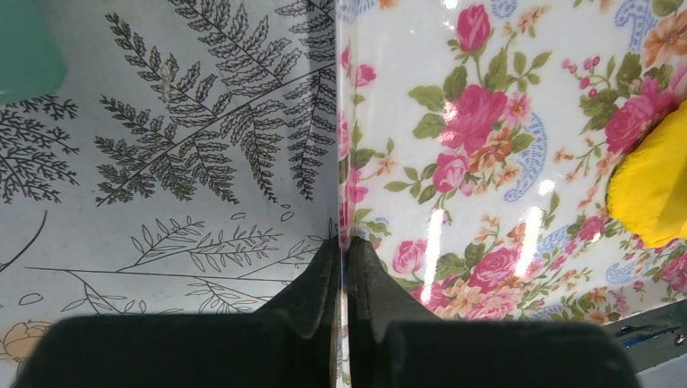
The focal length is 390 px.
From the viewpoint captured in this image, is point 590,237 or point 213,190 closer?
point 213,190

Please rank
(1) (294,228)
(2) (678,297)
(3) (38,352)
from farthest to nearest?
(2) (678,297)
(1) (294,228)
(3) (38,352)

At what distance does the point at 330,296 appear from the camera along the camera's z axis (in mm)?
90

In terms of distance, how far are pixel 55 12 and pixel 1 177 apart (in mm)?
48

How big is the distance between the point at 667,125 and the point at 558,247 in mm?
71

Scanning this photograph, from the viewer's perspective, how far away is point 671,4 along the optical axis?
0.134 metres

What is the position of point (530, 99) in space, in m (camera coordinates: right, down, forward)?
(0.068, -0.034, 0.138)

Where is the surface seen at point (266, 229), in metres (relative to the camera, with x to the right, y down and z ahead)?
(-0.028, 0.013, 0.139)

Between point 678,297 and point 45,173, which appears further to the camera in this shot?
point 678,297

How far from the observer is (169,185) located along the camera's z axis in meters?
0.121

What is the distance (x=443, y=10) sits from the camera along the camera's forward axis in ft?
0.371

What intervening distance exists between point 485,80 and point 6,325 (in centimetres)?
18.0

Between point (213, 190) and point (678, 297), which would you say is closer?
point (213, 190)

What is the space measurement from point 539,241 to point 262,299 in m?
0.133

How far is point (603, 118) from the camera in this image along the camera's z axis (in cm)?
15.3

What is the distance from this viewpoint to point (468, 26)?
118mm

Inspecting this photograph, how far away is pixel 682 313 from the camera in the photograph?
0.290 metres

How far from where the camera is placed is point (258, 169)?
126 millimetres

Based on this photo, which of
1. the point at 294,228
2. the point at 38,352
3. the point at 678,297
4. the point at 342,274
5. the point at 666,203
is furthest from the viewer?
the point at 678,297

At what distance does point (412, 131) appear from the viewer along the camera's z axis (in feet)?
0.432

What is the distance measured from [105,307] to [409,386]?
14.2 centimetres

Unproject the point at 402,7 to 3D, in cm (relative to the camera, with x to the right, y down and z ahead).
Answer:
(1.7, -5.3, 11.0)

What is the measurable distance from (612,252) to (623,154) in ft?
0.227
